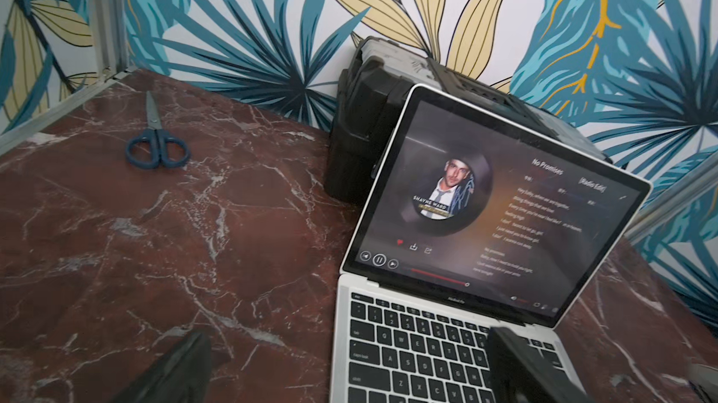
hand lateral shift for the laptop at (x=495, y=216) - 16.3 cm to the right
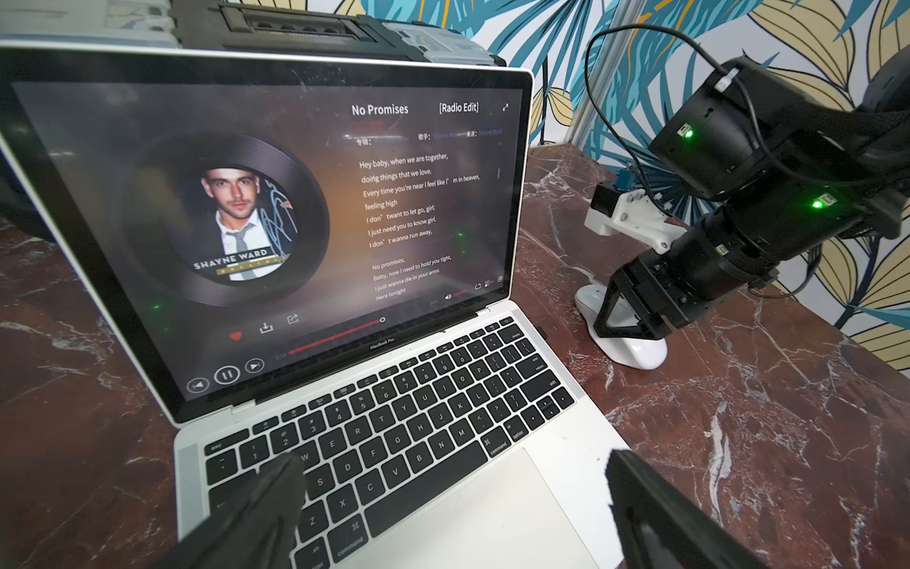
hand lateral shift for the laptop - 10.9 cm to the left
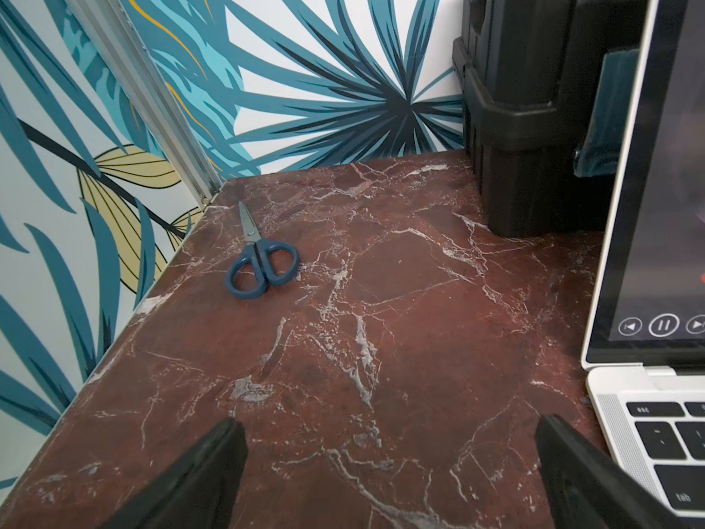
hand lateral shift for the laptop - 18.0 cm to the right
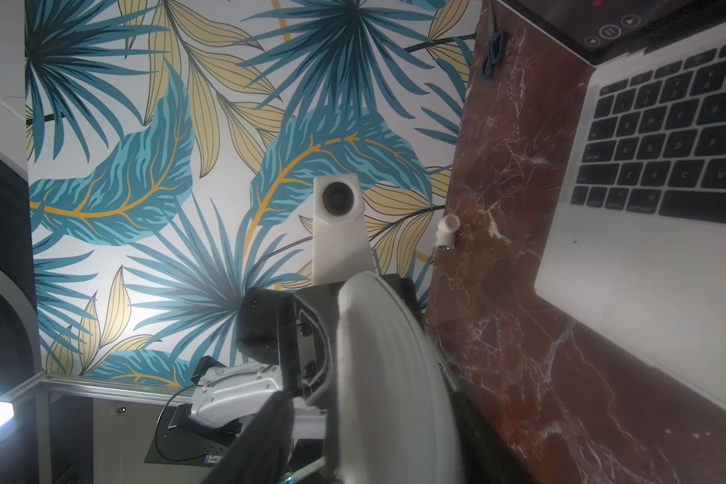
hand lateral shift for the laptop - 20.3 cm to the right
